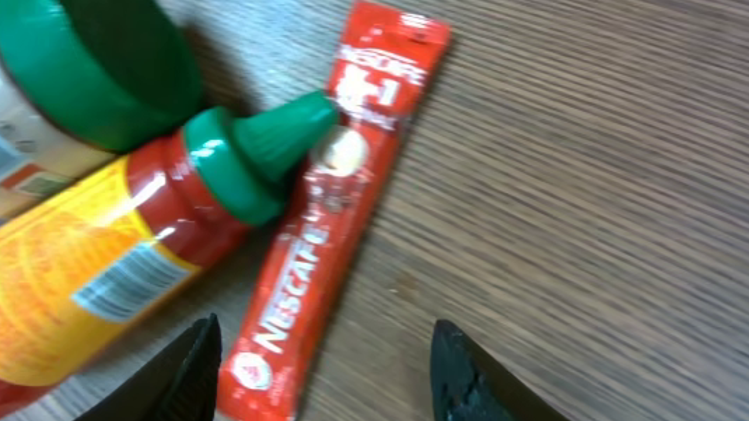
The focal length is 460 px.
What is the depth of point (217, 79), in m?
0.177
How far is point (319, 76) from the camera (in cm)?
16.4
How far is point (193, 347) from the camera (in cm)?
7.8
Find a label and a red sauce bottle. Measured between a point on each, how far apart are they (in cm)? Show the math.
Label: at (46, 287), depth ≈ 13.4 cm
Red sauce bottle: at (13, 314), depth ≈ 13.5 cm
Gap across the image ≈ 1.4 cm
Depth gap = 13.5 - 13.4 = 0.1 cm
Total distance = √(gap across the image² + depth gap²) = √(1.4² + 0.1²) = 1.4 cm
